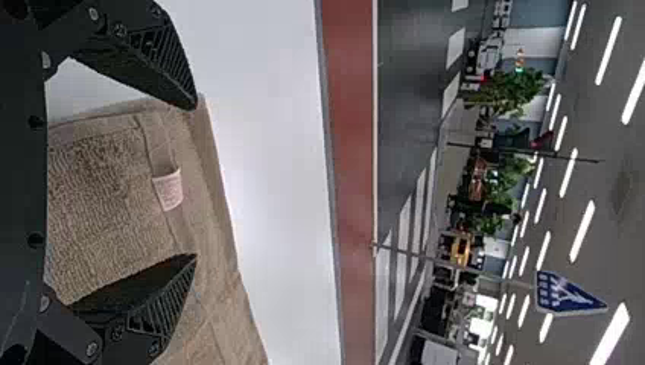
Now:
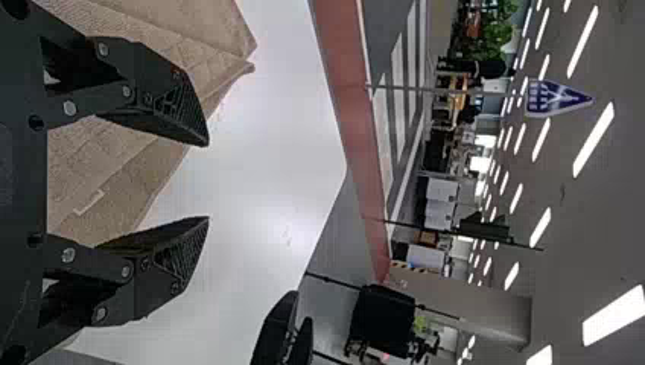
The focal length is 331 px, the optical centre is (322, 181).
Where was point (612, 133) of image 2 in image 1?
[630, 333]
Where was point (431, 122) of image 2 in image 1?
[432, 279]
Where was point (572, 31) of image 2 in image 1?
[571, 216]
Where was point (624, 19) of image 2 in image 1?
[620, 220]
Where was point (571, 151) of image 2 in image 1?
[584, 344]
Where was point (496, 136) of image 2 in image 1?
[498, 299]
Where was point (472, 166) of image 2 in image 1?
[472, 328]
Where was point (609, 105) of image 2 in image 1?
[621, 305]
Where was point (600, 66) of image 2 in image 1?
[604, 258]
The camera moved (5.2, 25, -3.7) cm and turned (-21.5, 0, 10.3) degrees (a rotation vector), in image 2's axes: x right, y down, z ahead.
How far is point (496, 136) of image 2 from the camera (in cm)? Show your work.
Same point in image 1: (498, 299)
Lens distortion: small
Corrected for the turn = (498, 299) rotated by (21.5, 0, -10.3) degrees = (497, 139)
Parallax in y = 139 − 136 = 3 px, too small to triangulate
Depth ≈ 1068.0 cm
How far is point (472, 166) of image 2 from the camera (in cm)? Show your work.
Same point in image 1: (472, 328)
Lens distortion: small
Corrected for the turn = (472, 328) rotated by (21.5, 0, -10.3) degrees = (473, 170)
Parallax in y = 170 − 166 = 4 px, too small to triangulate
Depth ≈ 1063.2 cm
